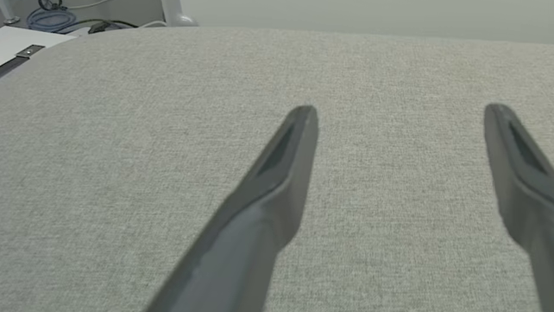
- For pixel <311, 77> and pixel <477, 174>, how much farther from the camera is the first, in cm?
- 9.6 centimetres.
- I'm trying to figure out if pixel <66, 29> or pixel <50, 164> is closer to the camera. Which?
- Pixel <50, 164>.
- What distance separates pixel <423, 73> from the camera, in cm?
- 34.8 centimetres.
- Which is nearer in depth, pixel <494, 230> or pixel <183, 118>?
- Pixel <494, 230>.
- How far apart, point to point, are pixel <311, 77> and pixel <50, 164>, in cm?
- 18.8 centimetres.
